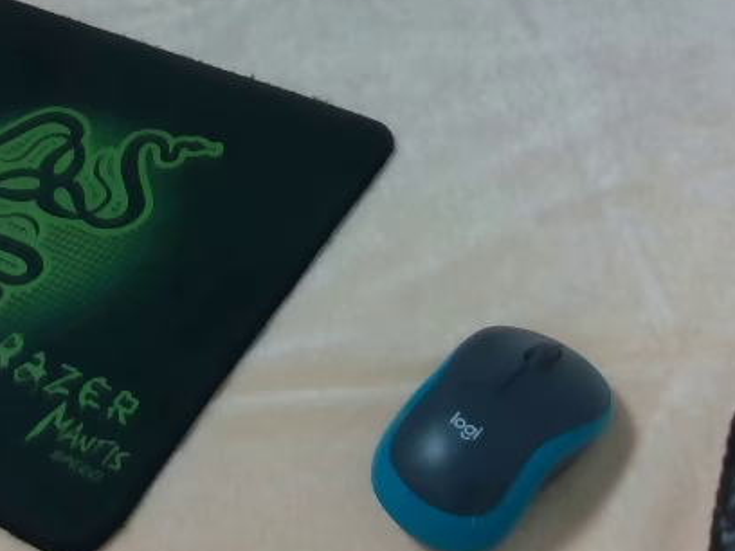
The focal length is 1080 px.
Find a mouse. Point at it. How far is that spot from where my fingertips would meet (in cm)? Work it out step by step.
Where the fingertips would meet: pixel (295, 501), depth ≈ 12.0 cm
Mouse: pixel (494, 440), depth ≈ 36.6 cm
Ahead = object depth − fingertip depth = 36.6 − 12.0 = 24.6 cm
Right of the fingertips ≈ 7.6 cm
Down from the fingertips ≈ 4.2 cm
Distance = √(ahead² + right² + down²) = √(24.6² + 7.6² + 4.2²) = 26.1 cm
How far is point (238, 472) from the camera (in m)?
0.412
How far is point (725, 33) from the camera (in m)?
0.547
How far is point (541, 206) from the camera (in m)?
0.483
